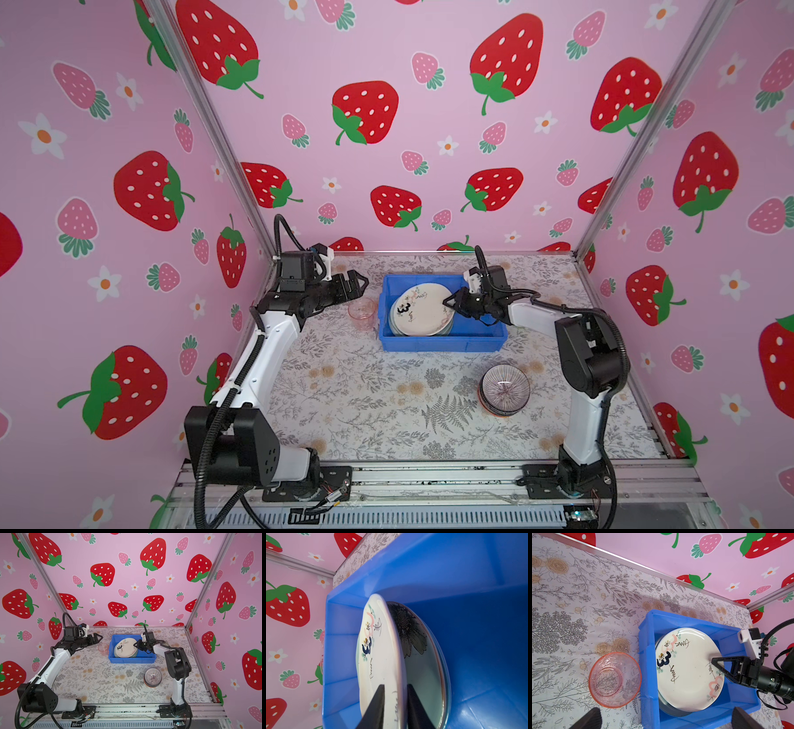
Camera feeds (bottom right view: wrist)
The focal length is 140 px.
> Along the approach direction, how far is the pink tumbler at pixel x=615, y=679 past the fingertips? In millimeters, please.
174 mm
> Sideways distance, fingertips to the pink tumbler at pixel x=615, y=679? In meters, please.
Left: 0.116 m
